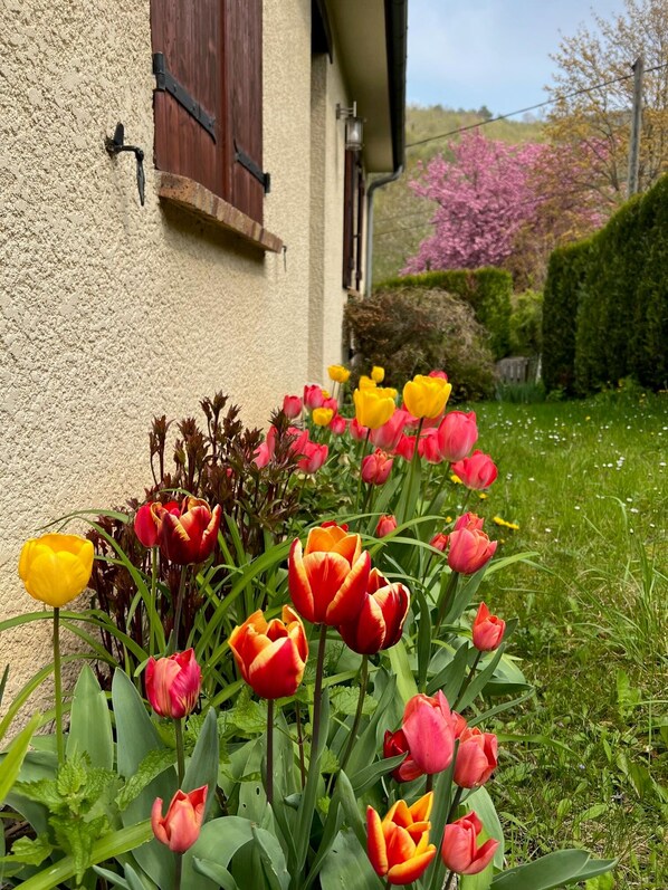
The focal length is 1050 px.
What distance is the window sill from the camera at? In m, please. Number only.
3.66
